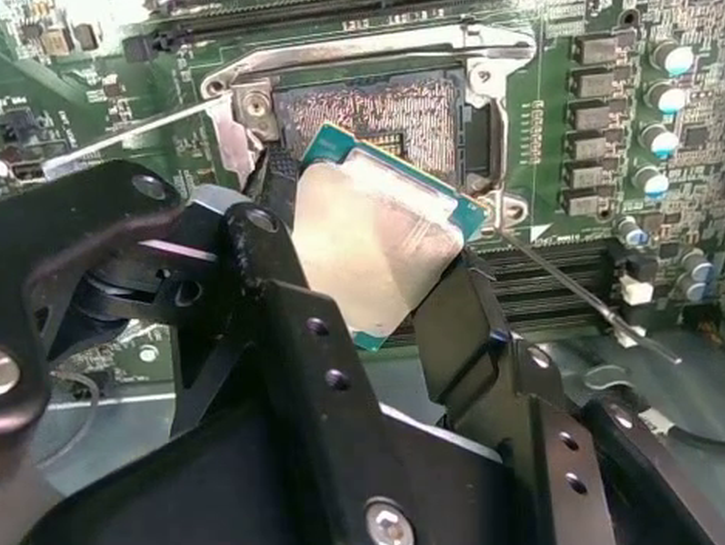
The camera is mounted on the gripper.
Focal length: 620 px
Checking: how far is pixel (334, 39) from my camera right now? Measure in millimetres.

Estimated at 181 mm.

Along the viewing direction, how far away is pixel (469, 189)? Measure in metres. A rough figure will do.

Somewhere near 0.21 m.

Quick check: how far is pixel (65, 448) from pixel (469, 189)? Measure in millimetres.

About 177 mm, straight-line.

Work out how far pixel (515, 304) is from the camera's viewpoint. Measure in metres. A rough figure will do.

About 0.24 m from the camera.

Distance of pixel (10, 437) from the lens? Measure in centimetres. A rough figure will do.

It's about 6 cm away.

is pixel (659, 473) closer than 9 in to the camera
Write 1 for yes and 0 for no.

1

